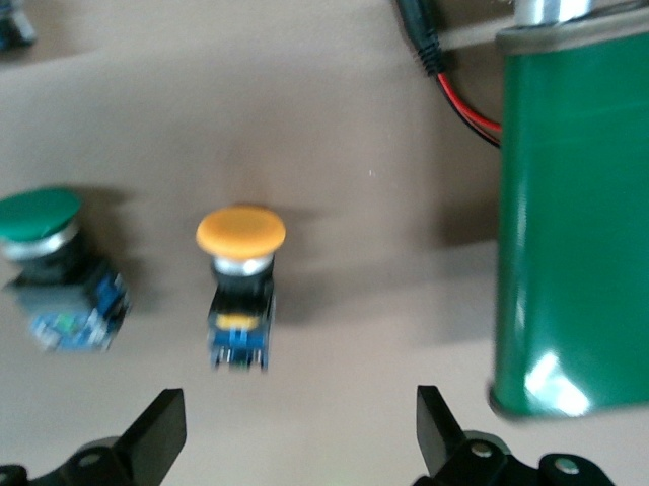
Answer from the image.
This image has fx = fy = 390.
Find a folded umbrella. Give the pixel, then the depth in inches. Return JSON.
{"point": null, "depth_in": null}
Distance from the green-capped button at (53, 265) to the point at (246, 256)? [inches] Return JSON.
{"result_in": 3.5}
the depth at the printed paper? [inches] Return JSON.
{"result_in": null}
